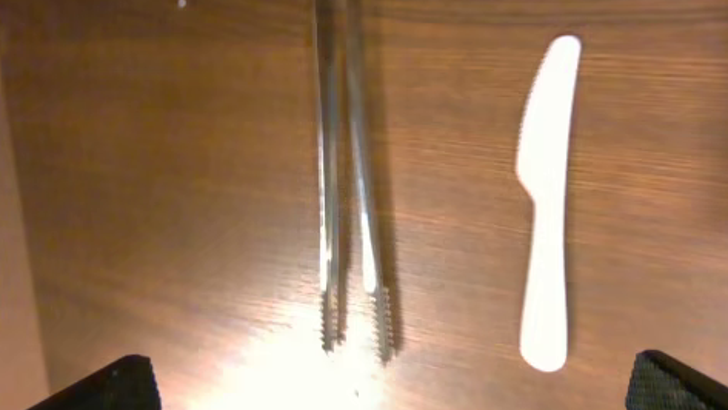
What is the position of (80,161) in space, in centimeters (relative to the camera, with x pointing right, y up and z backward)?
(-22.5, 3.5, -41.2)

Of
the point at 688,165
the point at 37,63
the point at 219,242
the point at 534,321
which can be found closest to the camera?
the point at 688,165

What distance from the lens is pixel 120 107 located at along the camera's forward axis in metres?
0.379

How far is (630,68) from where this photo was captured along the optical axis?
0.735 feet

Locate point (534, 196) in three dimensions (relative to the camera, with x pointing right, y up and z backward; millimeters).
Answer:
(89, 4, -253)

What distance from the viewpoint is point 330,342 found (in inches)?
13.18

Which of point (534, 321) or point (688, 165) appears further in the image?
point (534, 321)

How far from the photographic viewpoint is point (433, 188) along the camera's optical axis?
0.918 feet

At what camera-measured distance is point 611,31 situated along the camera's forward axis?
0.737 feet

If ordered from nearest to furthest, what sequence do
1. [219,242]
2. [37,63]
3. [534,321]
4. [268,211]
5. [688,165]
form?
[688,165] → [534,321] → [268,211] → [219,242] → [37,63]

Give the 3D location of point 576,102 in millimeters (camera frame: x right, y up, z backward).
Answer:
(104, 50, -237)

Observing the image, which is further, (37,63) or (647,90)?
(37,63)

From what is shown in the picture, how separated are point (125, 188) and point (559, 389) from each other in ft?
1.106

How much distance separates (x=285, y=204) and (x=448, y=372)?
147 mm

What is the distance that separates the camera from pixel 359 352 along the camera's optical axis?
326 mm

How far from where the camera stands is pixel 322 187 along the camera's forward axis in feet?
1.022

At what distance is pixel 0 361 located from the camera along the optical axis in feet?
1.543

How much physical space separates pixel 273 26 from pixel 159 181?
149mm

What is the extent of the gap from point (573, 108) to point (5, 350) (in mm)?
517

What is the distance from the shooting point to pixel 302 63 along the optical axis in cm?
30.3

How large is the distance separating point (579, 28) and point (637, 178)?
7.7 centimetres

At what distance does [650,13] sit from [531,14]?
2.08 inches

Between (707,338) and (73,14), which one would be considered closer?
(707,338)
